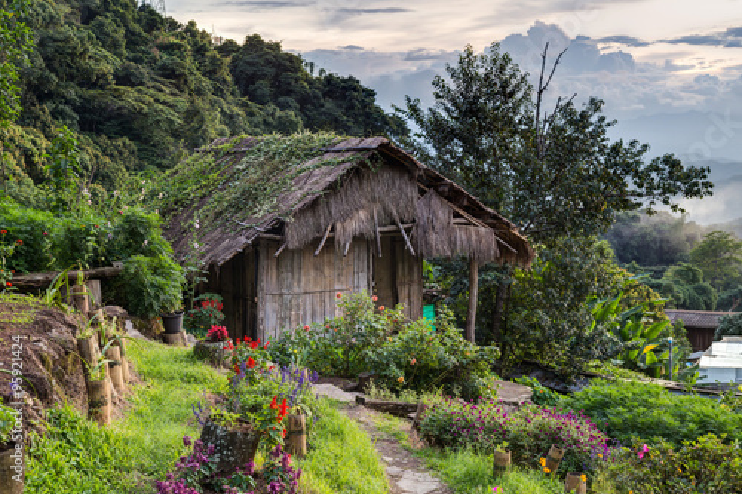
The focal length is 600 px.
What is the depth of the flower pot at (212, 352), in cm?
604.3
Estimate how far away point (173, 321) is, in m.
7.715
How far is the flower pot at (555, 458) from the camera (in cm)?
499.2
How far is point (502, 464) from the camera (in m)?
4.727
